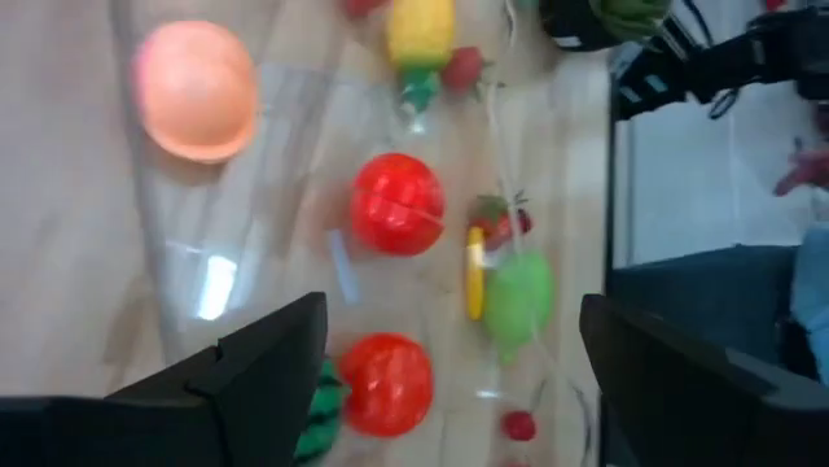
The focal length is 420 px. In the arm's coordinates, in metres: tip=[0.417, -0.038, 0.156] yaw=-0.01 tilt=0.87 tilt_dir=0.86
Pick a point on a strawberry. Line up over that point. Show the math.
Strawberry: pixel (461, 71)
Where the gripper would land: (272, 334)
Error right in the picture ≈ 0.113 m
Error up in the picture ≈ 0.193 m
Picture right, in the arm's axes = (cos(yaw), sin(yaw)) = (cos(-0.01), sin(-0.01)) = (1.000, -0.010)
Picture up, in the arm's axes = (-sin(yaw), cos(yaw)) = (0.010, 1.000)
Move = error right · picture right + error up · picture up = 0.113 · (1.000, -0.010) + 0.193 · (0.010, 1.000) = (0.115, 0.192) m
Target = tip + move = (0.417, -0.038) + (0.115, 0.192) = (0.532, 0.154) m
Distance to move = √(0.115² + 0.192²) = 0.224 m
Lined up before moving (within 0.02 m)? 0.224 ≥ 0.02, so no
